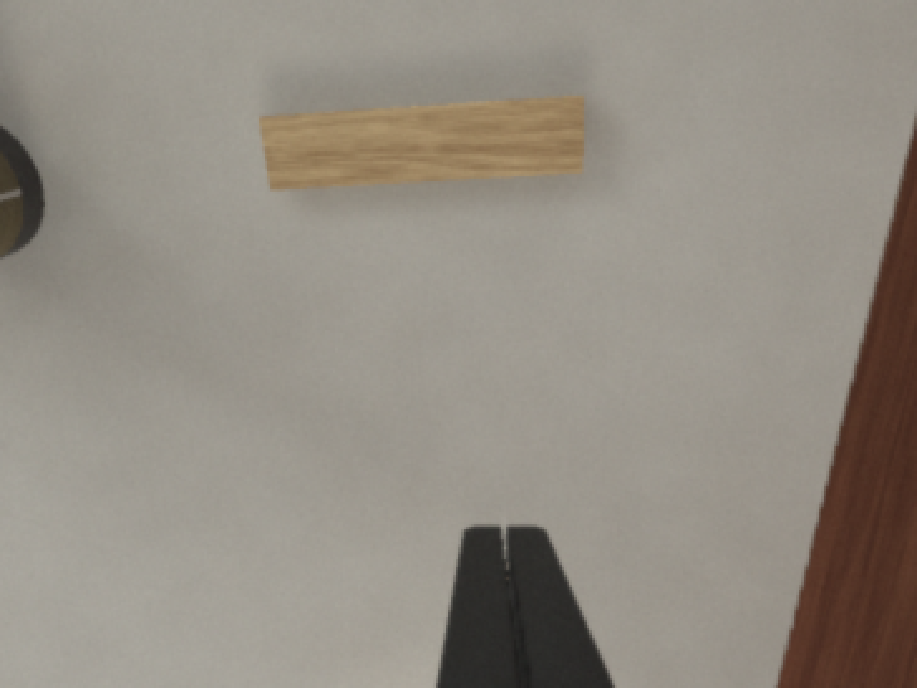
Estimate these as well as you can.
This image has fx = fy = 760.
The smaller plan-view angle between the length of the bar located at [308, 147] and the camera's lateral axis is 3°.
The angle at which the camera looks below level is 69°.
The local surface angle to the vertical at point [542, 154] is 90°.
